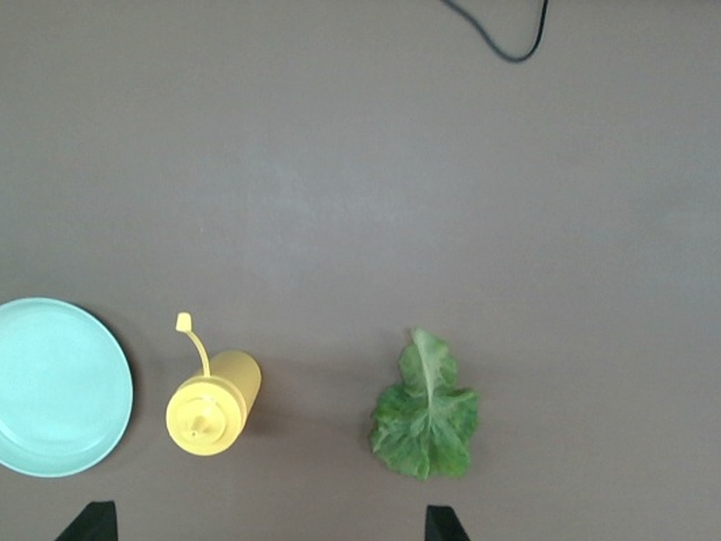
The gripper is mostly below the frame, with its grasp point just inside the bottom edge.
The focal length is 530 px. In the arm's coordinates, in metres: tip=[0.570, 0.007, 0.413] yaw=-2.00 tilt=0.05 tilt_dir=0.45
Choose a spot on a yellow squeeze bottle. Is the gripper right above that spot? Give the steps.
Yellow squeeze bottle: pixel (209, 407)
Going straight down, the gripper lands at: (311, 349)
Offset right in the image ≈ -0.077 m
Offset up in the image ≈ -0.024 m
Image right, in the arm's axes = (cos(yaw), sin(yaw)) = (cos(-2.00), sin(-2.00)) = (-0.416, -0.909)
Image up, in the arm's axes = (-sin(yaw), cos(yaw)) = (0.909, -0.416)
Move = offset right × image right + offset up × image up = -0.077 × (-0.416, -0.909) + (-0.024) × (0.909, -0.416) = (0.010, 0.080) m
Target = tip + move = (0.570, 0.007) + (0.010, 0.080) = (0.580, 0.087) m
Distance to move = √(0.010² + 0.080²) = 0.081 m
Lined up (within 0.02 m)? 0.081 ≥ 0.02, so no
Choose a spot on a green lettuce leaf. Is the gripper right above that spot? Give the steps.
Green lettuce leaf: pixel (423, 416)
Going straight down, the gripper lands at: (311, 349)
Offset right in the image ≈ 0.121 m
Offset up in the image ≈ -0.071 m
Image right, in the arm's axes = (cos(yaw), sin(yaw)) = (cos(-2.00), sin(-2.00)) = (-0.416, -0.909)
Image up, in the arm's axes = (-sin(yaw), cos(yaw)) = (0.909, -0.416)
Move = offset right × image right + offset up × image up = 0.121 × (-0.416, -0.909) + (-0.071) × (0.909, -0.416) = (-0.115, -0.080) m
Target = tip + move = (0.570, 0.007) + (-0.115, -0.080) = (0.455, -0.073) m
Distance to move = √((-0.115)² + (-0.080)²) = 0.140 m
Lined up (within 0.02 m)? 0.140 ≥ 0.02, so no
